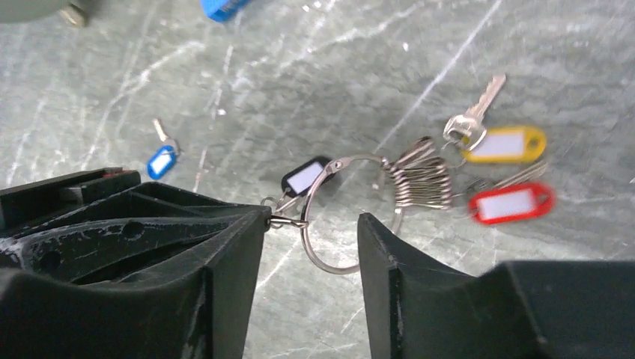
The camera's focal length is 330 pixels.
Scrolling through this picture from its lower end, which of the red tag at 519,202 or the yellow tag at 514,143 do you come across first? the red tag
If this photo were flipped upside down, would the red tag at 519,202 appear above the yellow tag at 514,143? yes
